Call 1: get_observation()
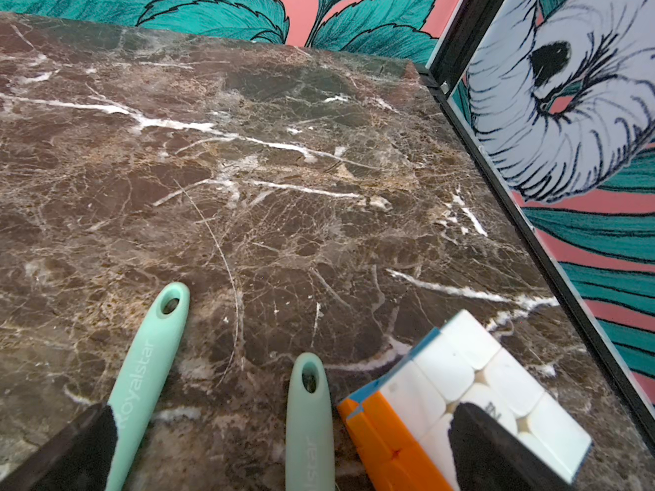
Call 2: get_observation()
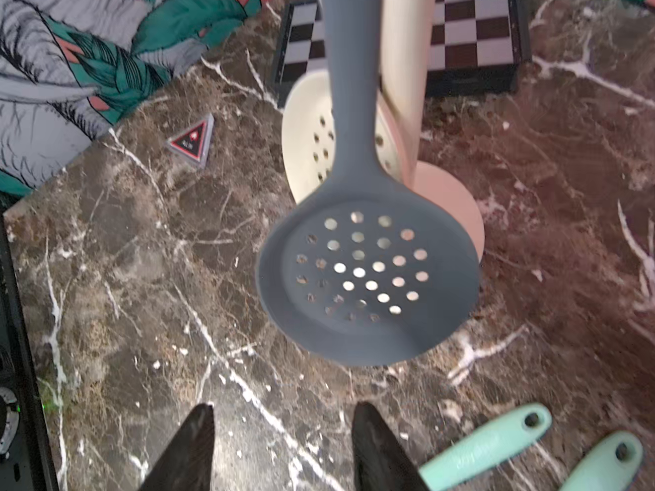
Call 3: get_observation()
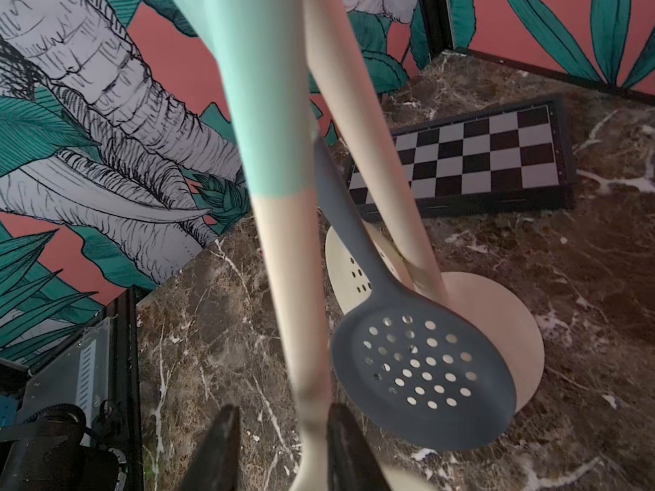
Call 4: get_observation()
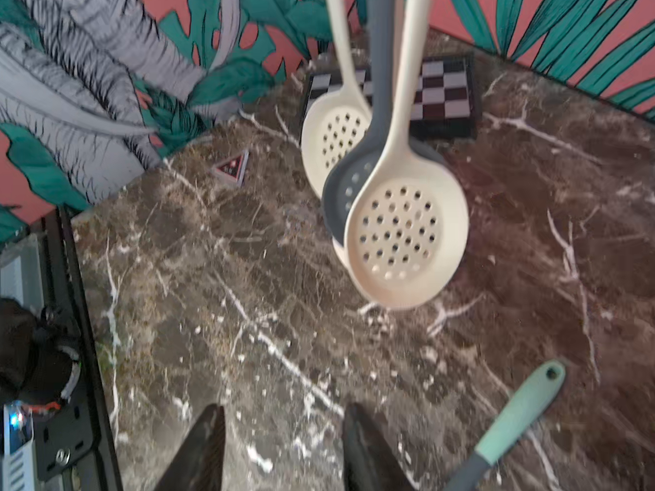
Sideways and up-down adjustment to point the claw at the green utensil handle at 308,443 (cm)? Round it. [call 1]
1 centimeter right, 5 centimeters down
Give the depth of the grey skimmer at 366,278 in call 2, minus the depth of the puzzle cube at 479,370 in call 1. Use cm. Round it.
3 centimeters
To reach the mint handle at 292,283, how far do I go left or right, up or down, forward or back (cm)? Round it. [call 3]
0 centimeters right, 4 centimeters up, 0 centimeters forward
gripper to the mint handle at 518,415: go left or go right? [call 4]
Right
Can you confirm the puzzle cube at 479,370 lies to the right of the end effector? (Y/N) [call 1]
Y
